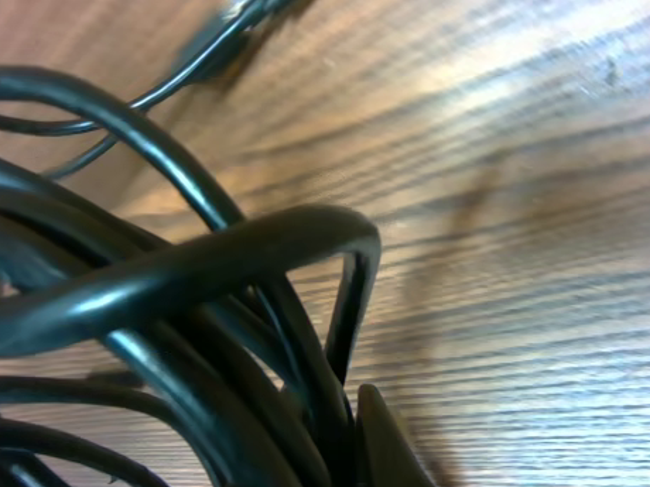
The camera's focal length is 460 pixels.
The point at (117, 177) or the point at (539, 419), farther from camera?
point at (117, 177)
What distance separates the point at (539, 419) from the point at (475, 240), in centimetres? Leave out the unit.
5.9
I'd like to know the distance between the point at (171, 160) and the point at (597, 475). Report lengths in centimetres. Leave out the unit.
14.6
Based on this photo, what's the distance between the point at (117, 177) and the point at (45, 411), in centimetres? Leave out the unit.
14.5
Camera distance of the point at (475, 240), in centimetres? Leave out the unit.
13.5
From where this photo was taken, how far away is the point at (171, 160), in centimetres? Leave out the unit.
7.5
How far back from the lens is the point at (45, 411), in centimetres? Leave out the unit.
25.3
